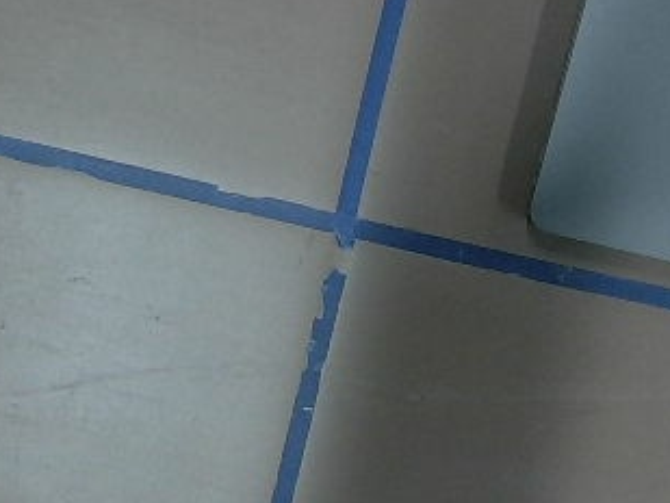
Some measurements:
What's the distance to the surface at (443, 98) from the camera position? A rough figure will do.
I'd say 47cm.

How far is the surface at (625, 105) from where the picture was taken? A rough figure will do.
46cm from the camera.

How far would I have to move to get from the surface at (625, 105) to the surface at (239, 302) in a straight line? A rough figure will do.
About 20cm.

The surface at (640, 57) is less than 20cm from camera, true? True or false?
false

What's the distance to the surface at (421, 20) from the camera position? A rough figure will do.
Estimated at 47cm.

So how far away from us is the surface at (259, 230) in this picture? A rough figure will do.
48cm, roughly.

